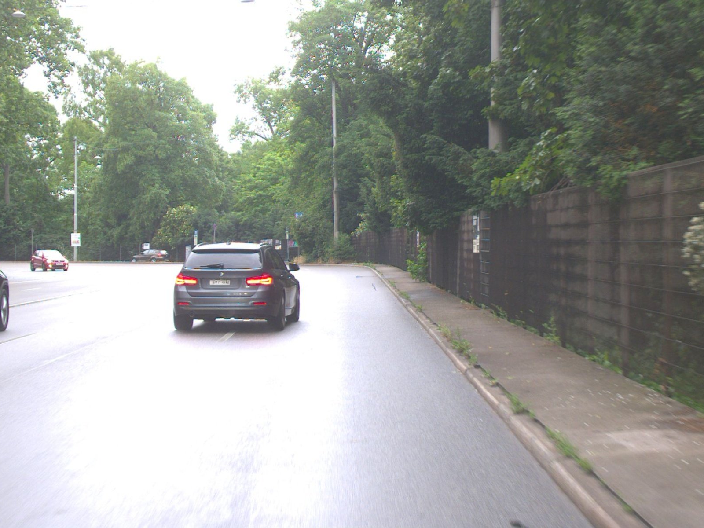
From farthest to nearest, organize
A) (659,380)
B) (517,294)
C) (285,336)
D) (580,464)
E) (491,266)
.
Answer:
1. (491,266)
2. (517,294)
3. (285,336)
4. (659,380)
5. (580,464)

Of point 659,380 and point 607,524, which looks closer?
point 607,524

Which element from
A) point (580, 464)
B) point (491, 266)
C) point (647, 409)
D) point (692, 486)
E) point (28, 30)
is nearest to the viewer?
point (692, 486)

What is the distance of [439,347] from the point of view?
20.5 meters

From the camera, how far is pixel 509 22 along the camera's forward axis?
30.6 m

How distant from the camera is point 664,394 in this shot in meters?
12.9

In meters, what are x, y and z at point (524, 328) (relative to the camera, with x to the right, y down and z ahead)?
(2.52, 0.94, 22.10)

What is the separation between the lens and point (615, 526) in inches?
299

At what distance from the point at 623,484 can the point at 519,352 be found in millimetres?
9313

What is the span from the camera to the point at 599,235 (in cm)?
1661

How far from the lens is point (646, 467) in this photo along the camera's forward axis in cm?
907

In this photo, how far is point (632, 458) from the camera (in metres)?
9.39

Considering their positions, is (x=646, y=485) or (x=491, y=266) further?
(x=491, y=266)

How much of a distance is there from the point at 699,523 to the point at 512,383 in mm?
7060

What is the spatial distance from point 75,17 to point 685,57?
67.6 metres

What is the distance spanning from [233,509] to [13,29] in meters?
63.7

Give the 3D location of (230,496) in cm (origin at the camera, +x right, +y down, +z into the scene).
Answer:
(-72, 137, 893)

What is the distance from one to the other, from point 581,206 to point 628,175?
3740mm

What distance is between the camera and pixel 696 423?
10786 millimetres

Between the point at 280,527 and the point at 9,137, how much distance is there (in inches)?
2910

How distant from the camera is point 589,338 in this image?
1739 centimetres

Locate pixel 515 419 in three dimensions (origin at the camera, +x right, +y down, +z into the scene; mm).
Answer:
(1328, 1254, 12299)

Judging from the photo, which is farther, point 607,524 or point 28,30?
point 28,30
